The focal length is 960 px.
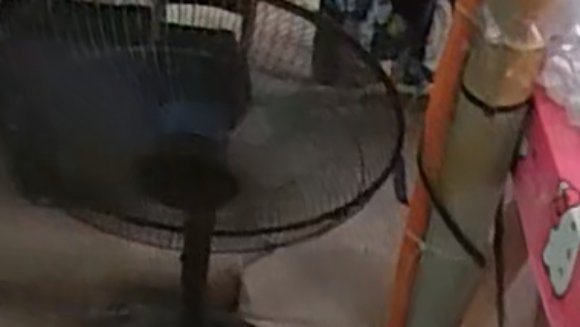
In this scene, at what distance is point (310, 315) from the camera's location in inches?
66.98

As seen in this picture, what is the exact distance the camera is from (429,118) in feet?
2.71

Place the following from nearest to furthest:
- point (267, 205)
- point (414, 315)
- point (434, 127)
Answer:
point (434, 127) → point (414, 315) → point (267, 205)

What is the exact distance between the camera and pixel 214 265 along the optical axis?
169.9 cm

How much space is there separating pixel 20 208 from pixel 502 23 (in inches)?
52.74

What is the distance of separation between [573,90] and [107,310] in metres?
1.14

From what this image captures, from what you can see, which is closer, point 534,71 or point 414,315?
point 534,71

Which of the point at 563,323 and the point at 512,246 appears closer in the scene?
the point at 563,323

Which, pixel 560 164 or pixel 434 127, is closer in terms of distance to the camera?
pixel 560 164

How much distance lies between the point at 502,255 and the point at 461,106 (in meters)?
0.19

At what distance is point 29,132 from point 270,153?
1.127ft

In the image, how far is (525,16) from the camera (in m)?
0.72

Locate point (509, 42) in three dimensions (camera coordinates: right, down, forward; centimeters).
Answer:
(17.0, -9.4, 74.2)

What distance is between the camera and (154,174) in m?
0.95

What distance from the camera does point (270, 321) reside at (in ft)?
5.72

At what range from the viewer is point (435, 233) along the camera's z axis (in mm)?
888

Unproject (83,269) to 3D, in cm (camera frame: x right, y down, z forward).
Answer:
(-37.3, 19.3, 175.6)

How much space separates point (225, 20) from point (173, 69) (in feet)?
0.29

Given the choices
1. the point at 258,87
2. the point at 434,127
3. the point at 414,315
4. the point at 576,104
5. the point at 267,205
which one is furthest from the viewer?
the point at 258,87

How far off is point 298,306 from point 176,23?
2.585 ft

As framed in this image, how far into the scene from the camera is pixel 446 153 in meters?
0.84

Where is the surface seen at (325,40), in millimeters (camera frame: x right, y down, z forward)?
(48, -161, 1279)

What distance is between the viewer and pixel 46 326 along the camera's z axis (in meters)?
1.63
